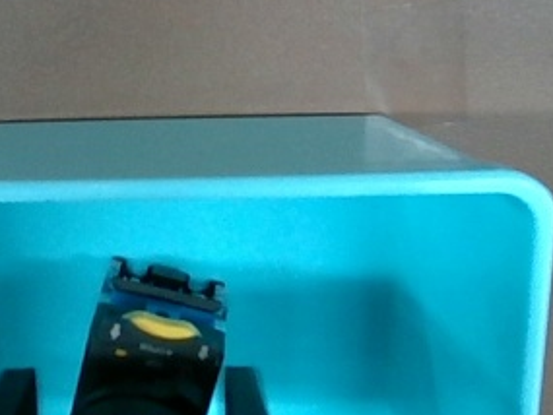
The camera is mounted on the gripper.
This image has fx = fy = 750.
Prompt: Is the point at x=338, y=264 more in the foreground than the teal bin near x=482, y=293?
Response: no

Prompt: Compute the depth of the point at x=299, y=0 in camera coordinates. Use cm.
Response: 17.4 centimeters

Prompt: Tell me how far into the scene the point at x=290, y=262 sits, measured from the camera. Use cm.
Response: 19.5 centimeters

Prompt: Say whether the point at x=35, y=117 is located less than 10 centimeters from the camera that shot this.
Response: no

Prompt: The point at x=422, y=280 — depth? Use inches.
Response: 7.0 inches

